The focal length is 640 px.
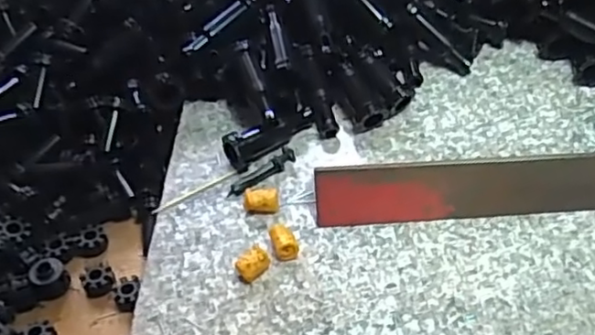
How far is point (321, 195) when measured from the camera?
40.1 centimetres

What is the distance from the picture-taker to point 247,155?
42.8cm

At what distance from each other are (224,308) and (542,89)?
29.3 cm

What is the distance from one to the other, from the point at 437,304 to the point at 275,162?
14.5 cm

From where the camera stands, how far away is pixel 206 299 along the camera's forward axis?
375 millimetres

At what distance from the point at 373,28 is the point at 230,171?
0.155m

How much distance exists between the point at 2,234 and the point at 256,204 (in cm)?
15.6

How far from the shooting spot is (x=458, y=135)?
1.480 ft

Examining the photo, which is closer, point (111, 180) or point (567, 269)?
point (567, 269)

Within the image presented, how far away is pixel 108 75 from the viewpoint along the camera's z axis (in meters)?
0.466

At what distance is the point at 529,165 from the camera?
15.52 inches

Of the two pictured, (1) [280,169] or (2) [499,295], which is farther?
(1) [280,169]

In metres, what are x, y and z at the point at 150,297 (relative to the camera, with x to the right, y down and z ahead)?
(-0.082, 0.076, 0.379)

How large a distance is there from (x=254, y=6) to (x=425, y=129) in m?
0.154

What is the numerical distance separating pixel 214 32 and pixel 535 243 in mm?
264

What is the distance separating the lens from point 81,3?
18.78 inches

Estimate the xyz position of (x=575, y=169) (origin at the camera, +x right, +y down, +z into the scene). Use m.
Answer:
(0.181, 0.001, 0.395)

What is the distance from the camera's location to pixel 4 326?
0.386 metres

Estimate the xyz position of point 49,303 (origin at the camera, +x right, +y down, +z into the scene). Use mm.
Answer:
(-149, 84, 413)

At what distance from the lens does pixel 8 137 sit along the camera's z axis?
44.0 centimetres
